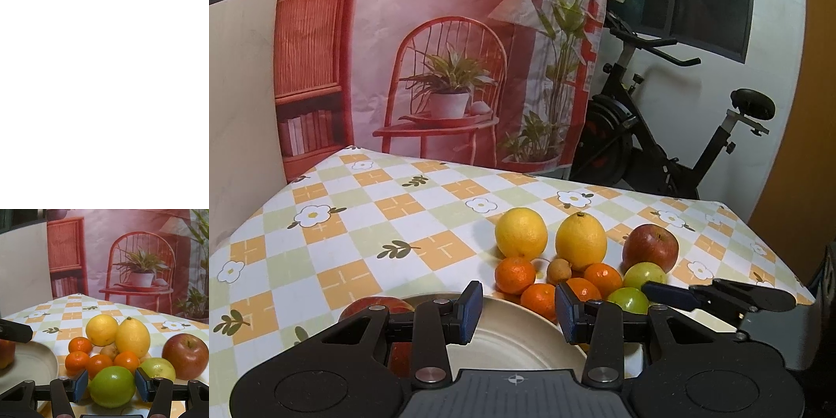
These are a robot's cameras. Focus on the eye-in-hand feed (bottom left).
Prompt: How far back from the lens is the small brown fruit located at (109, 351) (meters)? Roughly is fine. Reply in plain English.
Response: Depth: 0.23 meters.

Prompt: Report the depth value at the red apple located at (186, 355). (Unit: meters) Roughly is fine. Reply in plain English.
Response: The camera is 0.16 meters from the red apple located at (186, 355).

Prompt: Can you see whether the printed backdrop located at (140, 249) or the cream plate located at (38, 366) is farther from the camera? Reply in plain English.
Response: I'd go with the printed backdrop.

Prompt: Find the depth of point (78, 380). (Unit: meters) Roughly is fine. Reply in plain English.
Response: Estimated at 0.11 meters.

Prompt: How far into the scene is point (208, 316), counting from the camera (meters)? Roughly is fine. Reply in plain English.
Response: Point (208, 316) sits about 0.99 meters away.

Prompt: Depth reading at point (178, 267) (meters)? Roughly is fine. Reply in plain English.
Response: Point (178, 267) sits about 0.88 meters away.

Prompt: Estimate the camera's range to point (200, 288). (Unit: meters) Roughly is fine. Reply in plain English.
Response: Approximately 0.92 meters.

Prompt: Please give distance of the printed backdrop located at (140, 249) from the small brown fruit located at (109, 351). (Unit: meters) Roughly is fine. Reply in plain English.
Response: roughly 0.76 meters

